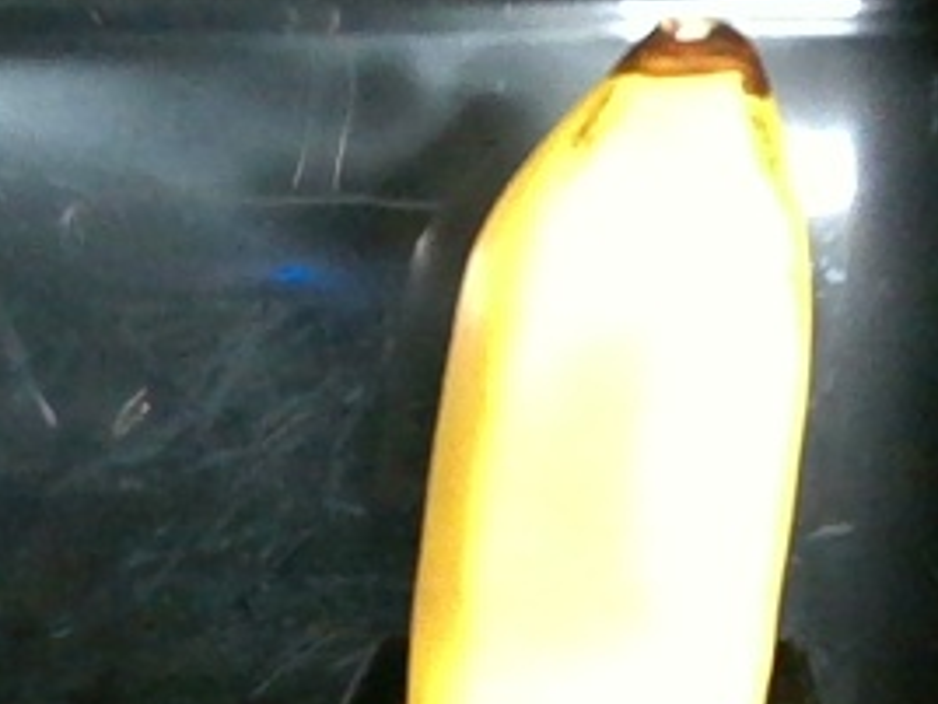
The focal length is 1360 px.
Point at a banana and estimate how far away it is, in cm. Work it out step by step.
Pixel: (628, 376)
Endpoints: (425, 538), (783, 576)
Size in the image = √((783 − 425)² + (576 − 538)²) = 360 px
True size ≈ 3.4 cm
Distance = focal length × true size / size in the image = 1360 × 3.4 / 360 = 12.8 cm
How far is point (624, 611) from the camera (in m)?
0.12
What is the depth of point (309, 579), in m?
0.18
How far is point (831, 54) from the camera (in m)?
0.20
